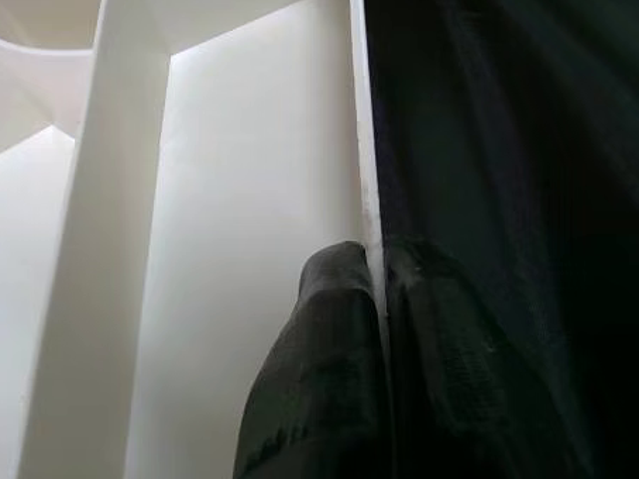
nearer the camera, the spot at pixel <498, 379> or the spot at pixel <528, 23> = spot at pixel <498, 379>
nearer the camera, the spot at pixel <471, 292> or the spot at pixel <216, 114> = spot at pixel <471, 292>
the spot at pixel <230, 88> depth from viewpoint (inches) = 7.3
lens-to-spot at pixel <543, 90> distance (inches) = 7.3
